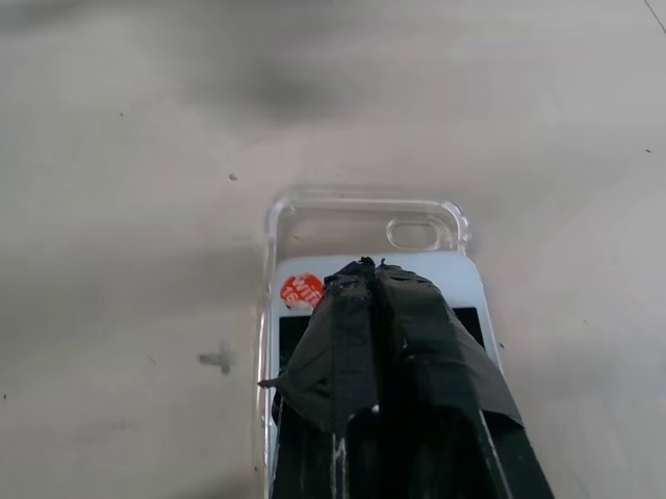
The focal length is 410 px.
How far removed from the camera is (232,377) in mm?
94

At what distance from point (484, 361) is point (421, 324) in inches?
0.43

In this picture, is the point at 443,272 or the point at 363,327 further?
the point at 443,272

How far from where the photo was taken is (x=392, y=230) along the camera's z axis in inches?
4.37

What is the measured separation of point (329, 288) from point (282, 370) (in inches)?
0.83

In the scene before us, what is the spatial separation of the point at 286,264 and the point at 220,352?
26 millimetres

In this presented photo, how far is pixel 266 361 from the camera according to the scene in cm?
9.6

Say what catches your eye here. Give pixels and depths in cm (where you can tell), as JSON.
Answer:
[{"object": "white smartphone", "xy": [447, 279], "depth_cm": 10.3}, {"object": "clear plastic phone case", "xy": [364, 211]}]

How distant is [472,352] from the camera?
64 millimetres

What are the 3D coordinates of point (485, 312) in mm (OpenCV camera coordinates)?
(39, 16, 102)

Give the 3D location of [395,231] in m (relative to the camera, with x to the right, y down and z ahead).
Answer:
(0.018, -0.005, 0.111)

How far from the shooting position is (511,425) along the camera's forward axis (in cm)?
5.9

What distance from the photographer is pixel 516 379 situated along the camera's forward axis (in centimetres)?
9.9

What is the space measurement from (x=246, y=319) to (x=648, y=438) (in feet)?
0.327

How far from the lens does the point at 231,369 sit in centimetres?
9.5

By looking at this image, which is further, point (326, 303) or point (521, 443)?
point (326, 303)

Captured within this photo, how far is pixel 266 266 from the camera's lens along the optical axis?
0.342ft
